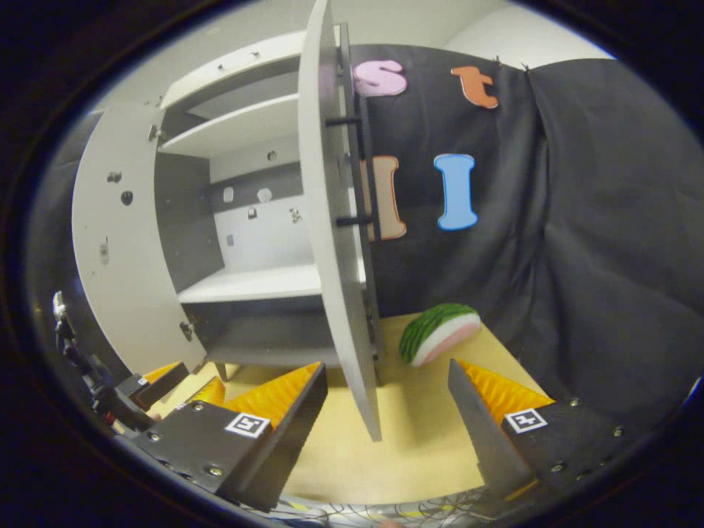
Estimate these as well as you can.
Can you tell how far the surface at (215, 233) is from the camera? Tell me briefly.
Looks like 28.7 inches.
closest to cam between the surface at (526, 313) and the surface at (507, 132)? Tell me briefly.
The surface at (507, 132), I think.
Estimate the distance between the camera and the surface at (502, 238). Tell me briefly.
28.6 inches from the camera.
